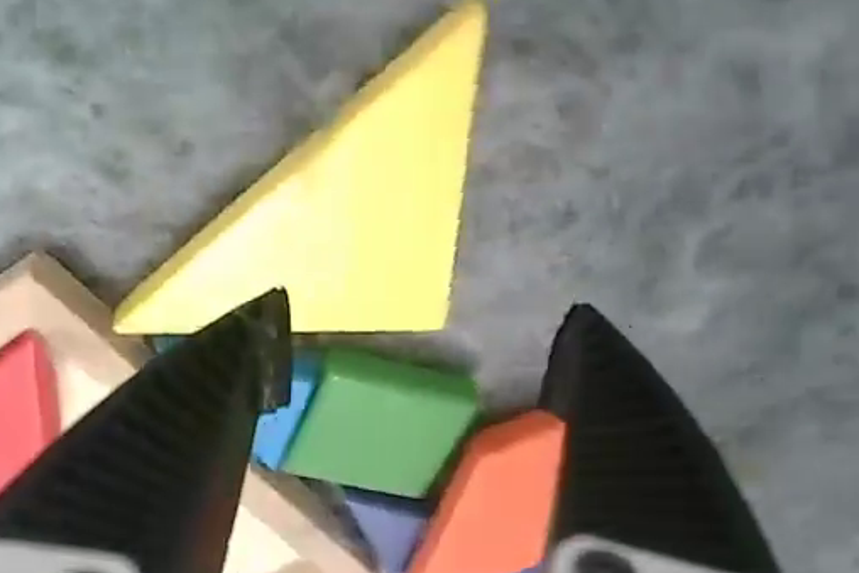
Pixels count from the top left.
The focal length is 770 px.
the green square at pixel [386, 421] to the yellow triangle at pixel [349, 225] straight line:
5 cm
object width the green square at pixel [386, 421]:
3 cm
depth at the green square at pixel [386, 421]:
16 cm
